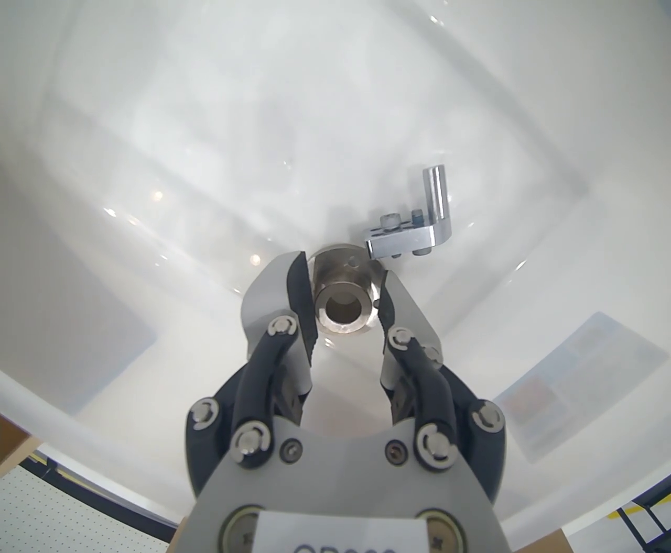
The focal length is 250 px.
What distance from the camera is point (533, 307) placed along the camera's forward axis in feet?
0.505

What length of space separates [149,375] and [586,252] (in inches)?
12.03

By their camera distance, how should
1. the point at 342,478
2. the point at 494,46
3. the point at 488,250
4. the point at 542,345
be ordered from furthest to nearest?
the point at 542,345 → the point at 488,250 → the point at 494,46 → the point at 342,478

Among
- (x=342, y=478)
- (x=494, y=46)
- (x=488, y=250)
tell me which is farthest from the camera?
(x=488, y=250)

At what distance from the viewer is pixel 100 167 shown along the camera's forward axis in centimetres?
12.9

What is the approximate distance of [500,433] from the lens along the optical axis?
0.068 m

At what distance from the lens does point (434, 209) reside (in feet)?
0.423

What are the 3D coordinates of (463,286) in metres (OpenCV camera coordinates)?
(0.078, 0.004, 0.149)

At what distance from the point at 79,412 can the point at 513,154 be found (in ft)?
1.229

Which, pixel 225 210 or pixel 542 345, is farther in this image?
pixel 542 345

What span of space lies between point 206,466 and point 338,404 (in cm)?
13.9

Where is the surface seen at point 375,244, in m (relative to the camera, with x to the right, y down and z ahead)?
(0.023, -0.018, 0.132)

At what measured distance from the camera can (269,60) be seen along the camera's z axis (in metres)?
0.109

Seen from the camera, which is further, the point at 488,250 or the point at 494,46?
the point at 488,250

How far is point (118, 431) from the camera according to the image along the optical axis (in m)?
0.211

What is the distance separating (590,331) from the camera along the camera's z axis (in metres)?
0.162

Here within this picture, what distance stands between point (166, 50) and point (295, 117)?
6.8cm

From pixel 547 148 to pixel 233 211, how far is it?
0.166 metres

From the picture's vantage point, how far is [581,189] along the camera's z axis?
0.414 ft

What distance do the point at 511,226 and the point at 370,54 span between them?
11.2 cm

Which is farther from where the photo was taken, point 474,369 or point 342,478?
point 474,369

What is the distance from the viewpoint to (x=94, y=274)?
155 millimetres

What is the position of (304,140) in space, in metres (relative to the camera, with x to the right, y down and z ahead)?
(-0.014, -0.068, 0.122)
